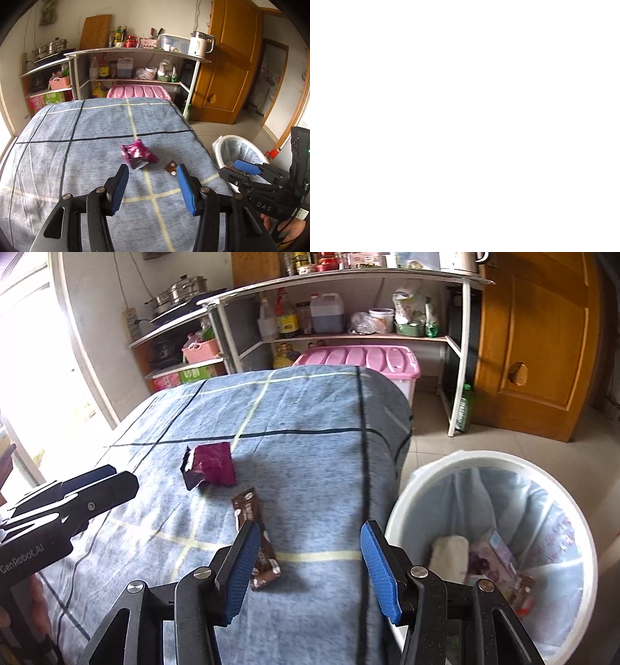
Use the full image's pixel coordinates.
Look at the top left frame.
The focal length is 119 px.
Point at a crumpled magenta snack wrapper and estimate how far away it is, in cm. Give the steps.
Pixel: (138, 155)
Edge pixels: (133, 142), (144, 166)
Size in pixels = √((144 - 133)² + (166 - 142)²) = 26 px
Real size ≈ 4.7 cm
Distance = focal length · real size / size in pixels = 119 · 4.7 / 26 = 21.5 cm
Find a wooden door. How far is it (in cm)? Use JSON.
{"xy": [229, 64], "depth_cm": 90.3}
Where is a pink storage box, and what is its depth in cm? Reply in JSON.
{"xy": [139, 92], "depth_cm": 100.1}
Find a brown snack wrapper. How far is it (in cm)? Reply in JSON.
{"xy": [171, 168], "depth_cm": 22.7}
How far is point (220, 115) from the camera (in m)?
1.343
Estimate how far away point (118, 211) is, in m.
0.154
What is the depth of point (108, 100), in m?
0.405
